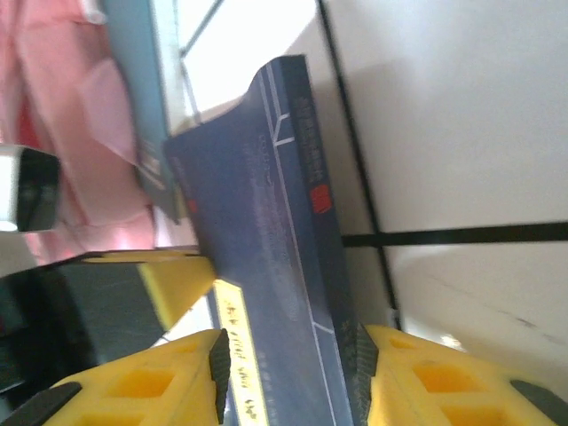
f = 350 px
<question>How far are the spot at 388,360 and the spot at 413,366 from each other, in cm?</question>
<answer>0.5 centimetres.</answer>
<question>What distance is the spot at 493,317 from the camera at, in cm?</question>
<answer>7.8 centimetres.</answer>
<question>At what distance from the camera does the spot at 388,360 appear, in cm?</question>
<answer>6.9 centimetres.</answer>
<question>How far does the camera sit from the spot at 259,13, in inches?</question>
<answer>4.7 inches.</answer>
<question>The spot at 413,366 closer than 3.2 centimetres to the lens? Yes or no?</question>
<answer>No.</answer>
